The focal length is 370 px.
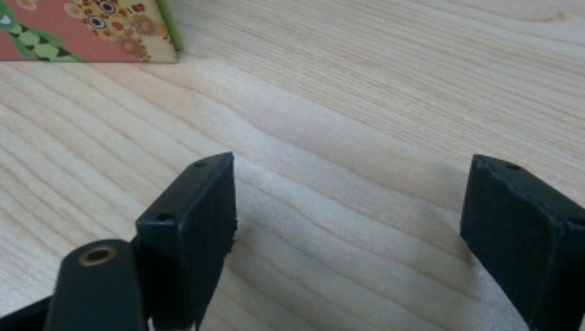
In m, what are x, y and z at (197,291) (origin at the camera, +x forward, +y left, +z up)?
(0.073, 0.018, -0.024)

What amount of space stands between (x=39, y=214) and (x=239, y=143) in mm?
65

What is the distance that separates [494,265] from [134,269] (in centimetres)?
7.2

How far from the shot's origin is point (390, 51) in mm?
144

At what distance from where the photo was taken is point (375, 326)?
0.317ft

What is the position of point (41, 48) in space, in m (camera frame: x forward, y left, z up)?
(0.144, 0.095, 0.044)

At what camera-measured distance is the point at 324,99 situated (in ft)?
0.440

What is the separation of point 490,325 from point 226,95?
0.111m

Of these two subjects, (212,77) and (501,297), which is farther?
(212,77)

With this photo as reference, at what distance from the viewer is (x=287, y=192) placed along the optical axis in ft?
0.383

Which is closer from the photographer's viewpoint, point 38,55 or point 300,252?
point 300,252

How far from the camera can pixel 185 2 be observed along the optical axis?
16.5cm

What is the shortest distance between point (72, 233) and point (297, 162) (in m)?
0.071

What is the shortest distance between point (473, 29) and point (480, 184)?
3.76 inches

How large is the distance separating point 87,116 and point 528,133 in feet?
0.511

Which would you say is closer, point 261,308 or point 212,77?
point 261,308

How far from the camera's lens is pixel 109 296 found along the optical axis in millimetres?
56

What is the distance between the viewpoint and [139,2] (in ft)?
0.409

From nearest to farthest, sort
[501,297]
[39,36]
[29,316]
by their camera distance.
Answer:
[29,316], [501,297], [39,36]

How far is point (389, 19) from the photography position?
154 mm

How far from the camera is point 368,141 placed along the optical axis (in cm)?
12.5

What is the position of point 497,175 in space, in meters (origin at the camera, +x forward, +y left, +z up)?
(0.077, -0.044, -0.002)

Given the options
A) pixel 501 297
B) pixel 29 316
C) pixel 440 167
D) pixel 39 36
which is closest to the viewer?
pixel 29 316
